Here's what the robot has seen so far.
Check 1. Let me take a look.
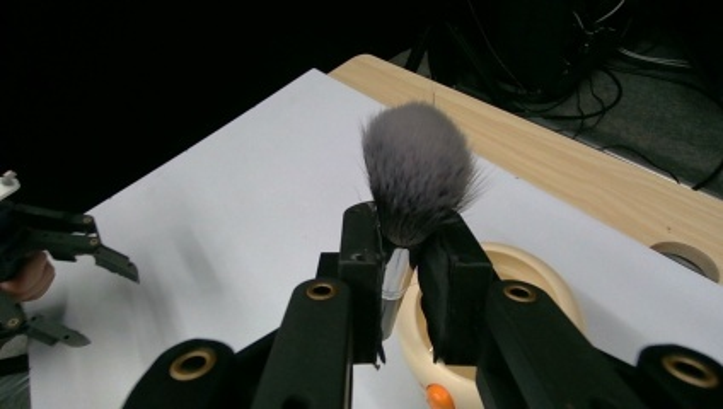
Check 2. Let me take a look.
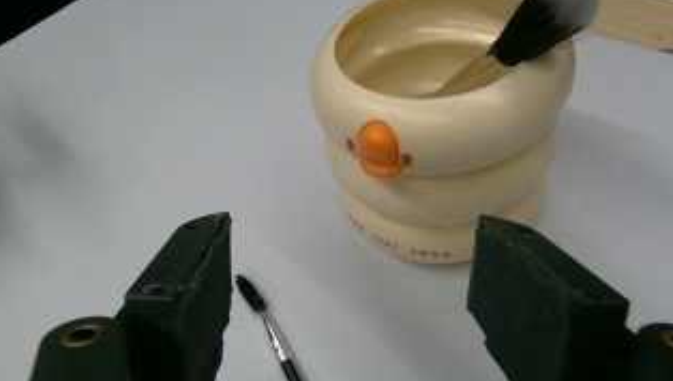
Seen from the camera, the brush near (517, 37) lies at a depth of 16 cm.
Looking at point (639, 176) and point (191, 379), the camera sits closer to point (191, 379).
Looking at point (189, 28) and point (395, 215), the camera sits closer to point (395, 215).
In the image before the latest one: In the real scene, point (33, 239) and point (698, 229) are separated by 57 cm, point to point.
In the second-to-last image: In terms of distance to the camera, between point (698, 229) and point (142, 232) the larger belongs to point (142, 232).
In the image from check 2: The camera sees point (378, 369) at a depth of 20 cm.
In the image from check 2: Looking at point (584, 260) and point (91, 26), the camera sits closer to point (584, 260).
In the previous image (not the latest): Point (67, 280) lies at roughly 45 cm from the camera.
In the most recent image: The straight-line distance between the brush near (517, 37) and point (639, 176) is 13 cm.
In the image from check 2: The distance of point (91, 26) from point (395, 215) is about 44 cm.
